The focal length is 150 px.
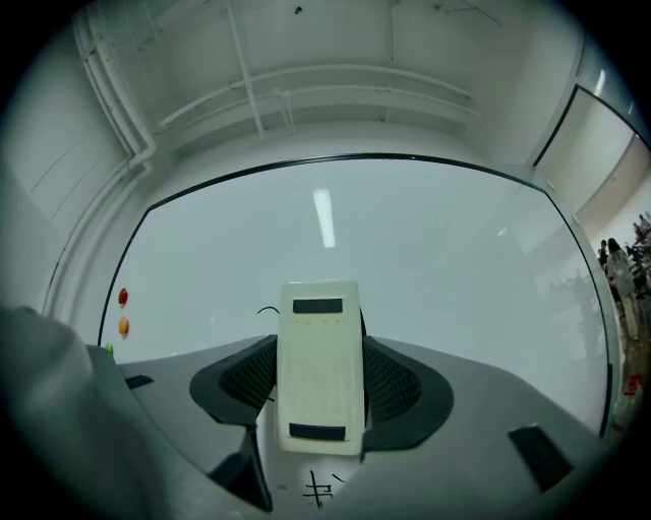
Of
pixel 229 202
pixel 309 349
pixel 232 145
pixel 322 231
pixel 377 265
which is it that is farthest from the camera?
pixel 232 145

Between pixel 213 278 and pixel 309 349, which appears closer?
pixel 309 349

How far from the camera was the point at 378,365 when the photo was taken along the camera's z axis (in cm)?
6.8

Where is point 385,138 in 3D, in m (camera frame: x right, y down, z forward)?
(0.546, -1.093, 1.101)

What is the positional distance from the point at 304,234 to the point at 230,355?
0.426ft

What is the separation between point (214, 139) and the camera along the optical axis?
4.412 ft

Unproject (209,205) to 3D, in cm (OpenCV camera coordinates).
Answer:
(-19.2, -9.3, 21.5)

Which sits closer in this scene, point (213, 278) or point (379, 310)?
point (379, 310)

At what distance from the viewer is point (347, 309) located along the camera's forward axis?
0.303 ft

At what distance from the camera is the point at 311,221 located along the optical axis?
171mm

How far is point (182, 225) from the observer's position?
0.202 meters

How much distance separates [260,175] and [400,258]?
25.4 cm

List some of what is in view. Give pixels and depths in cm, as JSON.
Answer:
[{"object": "eraser", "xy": [321, 365], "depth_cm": 7.9}]

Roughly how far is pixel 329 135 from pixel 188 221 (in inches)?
57.01

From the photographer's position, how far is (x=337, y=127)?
1.273 m

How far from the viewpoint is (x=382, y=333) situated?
11.1 centimetres

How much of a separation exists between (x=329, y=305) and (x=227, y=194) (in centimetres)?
25.1

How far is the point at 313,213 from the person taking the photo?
0.580 ft
